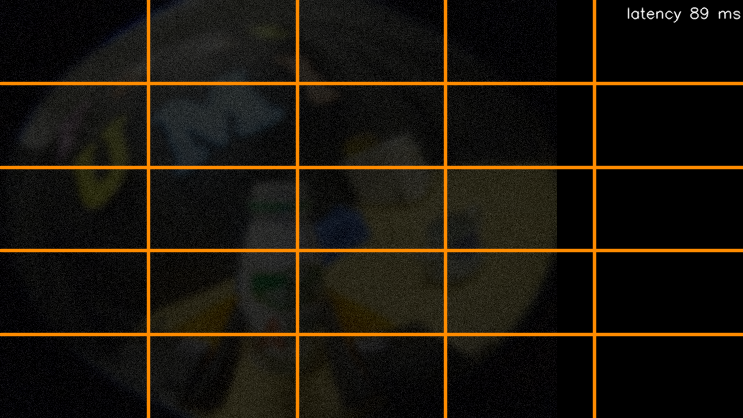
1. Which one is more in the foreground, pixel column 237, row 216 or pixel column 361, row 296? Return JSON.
{"value": "pixel column 361, row 296"}
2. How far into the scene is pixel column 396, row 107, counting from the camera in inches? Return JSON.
{"value_in": 22}
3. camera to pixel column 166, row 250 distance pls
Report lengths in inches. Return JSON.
{"value_in": 20}
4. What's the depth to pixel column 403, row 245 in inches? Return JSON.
{"value_in": 10}
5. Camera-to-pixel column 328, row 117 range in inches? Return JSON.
{"value_in": 22}
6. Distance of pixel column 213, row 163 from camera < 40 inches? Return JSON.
{"value": true}
